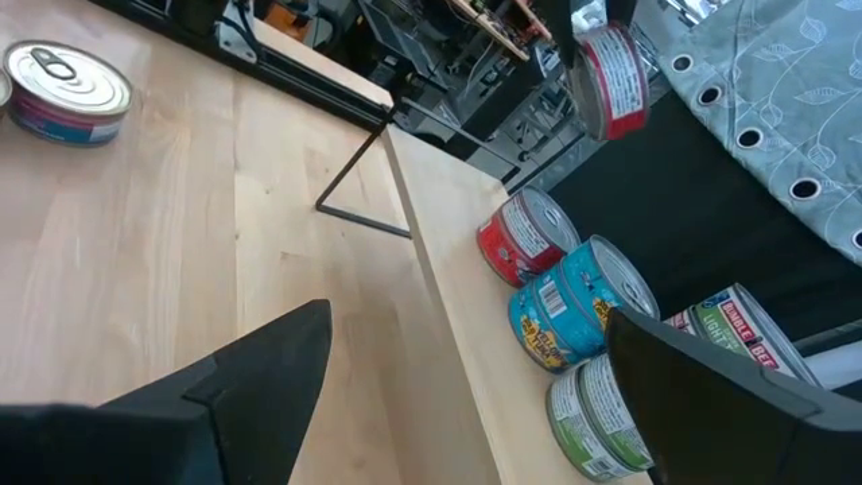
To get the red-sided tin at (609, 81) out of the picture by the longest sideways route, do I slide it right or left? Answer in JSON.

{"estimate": "left"}

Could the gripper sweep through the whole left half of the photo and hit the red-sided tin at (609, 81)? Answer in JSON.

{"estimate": "no"}

